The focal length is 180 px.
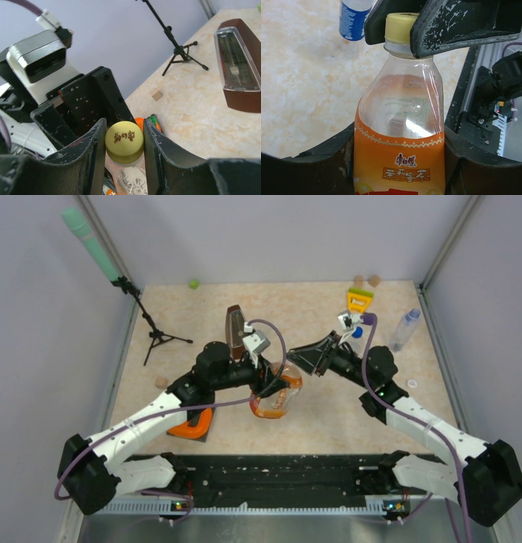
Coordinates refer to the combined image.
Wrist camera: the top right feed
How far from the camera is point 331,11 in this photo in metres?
0.48

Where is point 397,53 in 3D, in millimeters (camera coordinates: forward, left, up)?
(93, -3, 23)

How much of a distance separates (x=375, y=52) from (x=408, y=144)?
40.2cm

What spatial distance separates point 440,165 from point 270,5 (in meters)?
0.52

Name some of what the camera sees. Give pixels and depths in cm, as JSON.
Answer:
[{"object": "blue-label bottle", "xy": [354, 13], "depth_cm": 31.8}, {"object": "orange label", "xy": [399, 165], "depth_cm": 8.7}]

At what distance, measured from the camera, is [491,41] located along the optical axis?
4.19 inches

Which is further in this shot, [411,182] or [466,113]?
[466,113]

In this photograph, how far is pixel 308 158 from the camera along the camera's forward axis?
0.221 feet

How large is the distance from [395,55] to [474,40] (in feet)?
0.15

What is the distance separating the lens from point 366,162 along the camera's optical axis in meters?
0.09

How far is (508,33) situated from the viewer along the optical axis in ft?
0.36

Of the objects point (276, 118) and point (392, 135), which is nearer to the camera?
point (392, 135)

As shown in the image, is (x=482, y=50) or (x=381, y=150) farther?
(x=482, y=50)

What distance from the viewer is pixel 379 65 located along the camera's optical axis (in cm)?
44.9

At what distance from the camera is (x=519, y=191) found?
4.1 centimetres

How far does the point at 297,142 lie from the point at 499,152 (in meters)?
0.45

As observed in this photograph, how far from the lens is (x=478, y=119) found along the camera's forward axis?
451 millimetres

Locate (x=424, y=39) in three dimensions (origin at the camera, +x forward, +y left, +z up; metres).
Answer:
(0.079, -0.014, 0.025)
